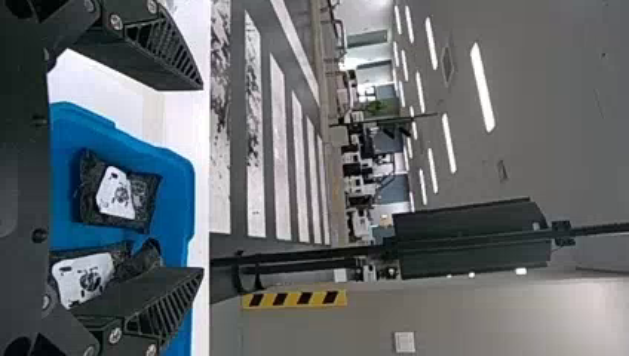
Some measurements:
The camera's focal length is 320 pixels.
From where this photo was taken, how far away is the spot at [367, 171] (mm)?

8870 millimeters.

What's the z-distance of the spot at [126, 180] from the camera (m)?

0.42 meters.

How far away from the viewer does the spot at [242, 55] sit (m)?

3.03 meters.

